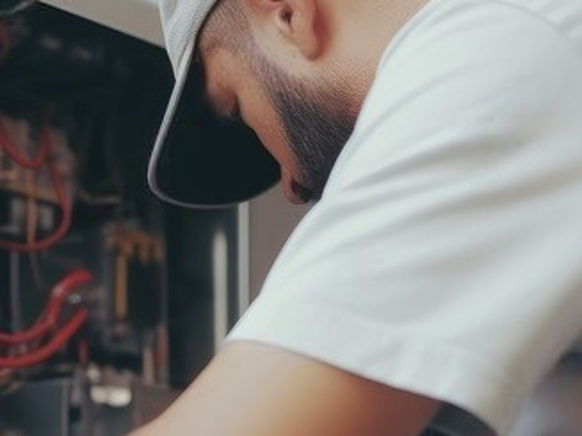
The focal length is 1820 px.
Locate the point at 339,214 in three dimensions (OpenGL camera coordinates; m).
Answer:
(0.02, 0.00, -0.92)

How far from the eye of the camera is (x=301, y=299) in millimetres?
895

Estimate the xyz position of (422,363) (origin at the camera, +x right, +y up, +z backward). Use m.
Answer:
(0.06, -0.07, -0.88)

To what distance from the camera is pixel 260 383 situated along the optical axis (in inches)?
35.1

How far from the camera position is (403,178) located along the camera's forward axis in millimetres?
919

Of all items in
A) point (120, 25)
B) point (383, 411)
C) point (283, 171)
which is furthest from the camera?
point (120, 25)

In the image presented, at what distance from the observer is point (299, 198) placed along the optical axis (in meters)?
1.41

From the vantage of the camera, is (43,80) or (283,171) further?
(43,80)

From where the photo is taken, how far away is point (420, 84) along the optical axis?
0.94m

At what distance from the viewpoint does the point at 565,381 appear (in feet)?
3.38

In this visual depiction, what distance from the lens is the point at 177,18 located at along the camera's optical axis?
1346 mm

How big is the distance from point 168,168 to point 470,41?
0.59 meters

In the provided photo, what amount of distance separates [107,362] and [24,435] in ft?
0.53

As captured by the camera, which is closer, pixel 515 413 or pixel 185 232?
pixel 515 413

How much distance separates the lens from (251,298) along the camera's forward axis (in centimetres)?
200

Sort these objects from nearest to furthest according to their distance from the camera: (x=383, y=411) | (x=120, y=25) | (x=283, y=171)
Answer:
(x=383, y=411), (x=283, y=171), (x=120, y=25)

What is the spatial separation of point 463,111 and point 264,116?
41 centimetres

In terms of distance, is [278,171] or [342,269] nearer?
[342,269]

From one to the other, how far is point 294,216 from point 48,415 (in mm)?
442

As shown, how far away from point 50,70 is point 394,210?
40.4 inches

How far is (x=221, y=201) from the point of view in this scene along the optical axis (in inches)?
62.7

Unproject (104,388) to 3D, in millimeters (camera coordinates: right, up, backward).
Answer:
(-189, -173, -1834)

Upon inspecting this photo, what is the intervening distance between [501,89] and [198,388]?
0.21 meters
